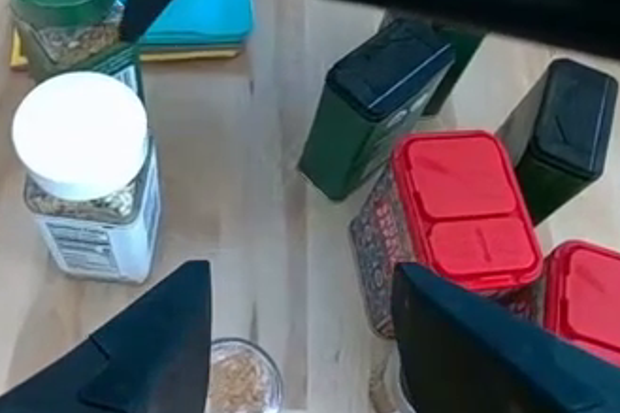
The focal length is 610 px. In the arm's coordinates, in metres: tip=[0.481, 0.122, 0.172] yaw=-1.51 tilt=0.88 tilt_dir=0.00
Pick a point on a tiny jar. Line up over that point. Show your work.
Tiny jar: pixel (238, 393)
Where the gripper would land: (249, 406)
Gap right in the image ~ -0.005 m
Gap up in the image ~ 0.005 m
Image right, in the arm's axes = (cos(yaw), sin(yaw)) = (cos(-1.51), sin(-1.51)) = (0.061, -0.998)
Image up, in the arm's axes = (-sin(yaw), cos(yaw)) = (0.998, 0.061)
Move = gap right * image right + gap up * image up = -0.005 * (0.061, -0.998) + 0.005 * (0.998, 0.061) = (0.005, 0.005) m
Target = tip + move = (0.481, 0.122) + (0.005, 0.005) = (0.486, 0.127) m
Distance to move = sqrt(0.005**2 + 0.005**2) = 0.007 m
Lined up before the move (within 0.02 m)? 0.007 < 0.02, so yes
